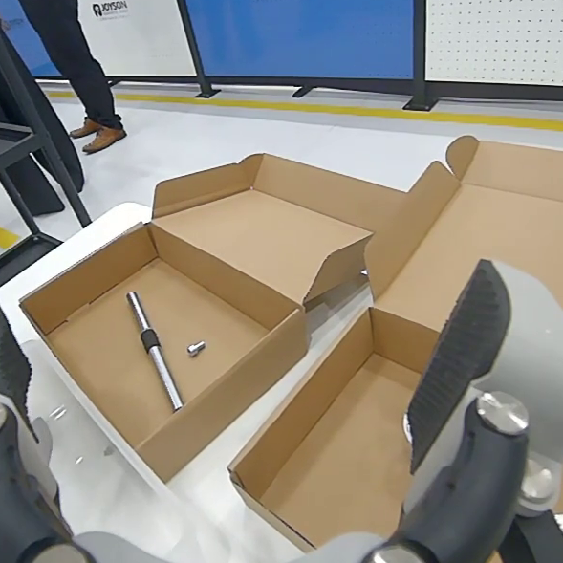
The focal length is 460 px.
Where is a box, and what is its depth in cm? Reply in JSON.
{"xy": [192, 296], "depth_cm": 60.3}
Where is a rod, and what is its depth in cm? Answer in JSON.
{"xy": [150, 341], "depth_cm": 54.3}
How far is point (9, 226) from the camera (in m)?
1.801
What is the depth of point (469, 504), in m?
0.066
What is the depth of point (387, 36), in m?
2.043
